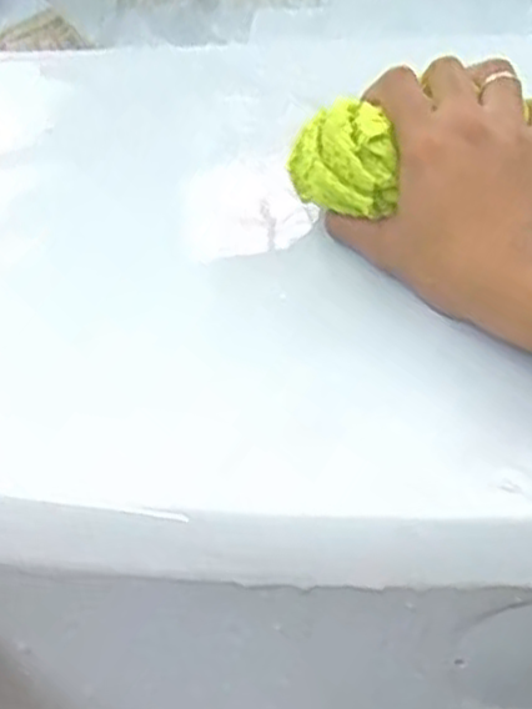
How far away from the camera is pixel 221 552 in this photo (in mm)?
362

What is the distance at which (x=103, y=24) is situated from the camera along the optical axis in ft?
1.937

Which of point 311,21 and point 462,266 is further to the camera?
point 311,21

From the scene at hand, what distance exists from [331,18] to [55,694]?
44.9cm

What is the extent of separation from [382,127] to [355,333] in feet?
0.326

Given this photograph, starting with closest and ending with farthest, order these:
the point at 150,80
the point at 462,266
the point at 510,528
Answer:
the point at 510,528
the point at 462,266
the point at 150,80

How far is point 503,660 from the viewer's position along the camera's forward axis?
0.388 metres

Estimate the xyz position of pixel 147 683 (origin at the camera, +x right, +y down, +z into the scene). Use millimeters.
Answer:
(-55, 152, 402)

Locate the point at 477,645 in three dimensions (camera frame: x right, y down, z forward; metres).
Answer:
(0.092, 0.127, 0.383)

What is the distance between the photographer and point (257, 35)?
0.579 m

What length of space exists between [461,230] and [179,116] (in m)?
0.226

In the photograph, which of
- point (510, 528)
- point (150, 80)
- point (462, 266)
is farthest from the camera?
point (150, 80)

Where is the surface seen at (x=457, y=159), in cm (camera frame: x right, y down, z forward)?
(8.6, -8.8, 39.5)

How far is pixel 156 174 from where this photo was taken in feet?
1.737

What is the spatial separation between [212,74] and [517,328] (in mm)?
280

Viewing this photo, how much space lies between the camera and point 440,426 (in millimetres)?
392

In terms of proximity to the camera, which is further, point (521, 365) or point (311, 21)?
point (311, 21)

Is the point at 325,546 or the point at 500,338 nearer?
the point at 325,546

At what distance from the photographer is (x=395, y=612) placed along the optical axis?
0.369 metres

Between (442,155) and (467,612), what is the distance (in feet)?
0.660

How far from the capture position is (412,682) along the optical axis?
0.395 meters

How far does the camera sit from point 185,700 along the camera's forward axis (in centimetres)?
40.2
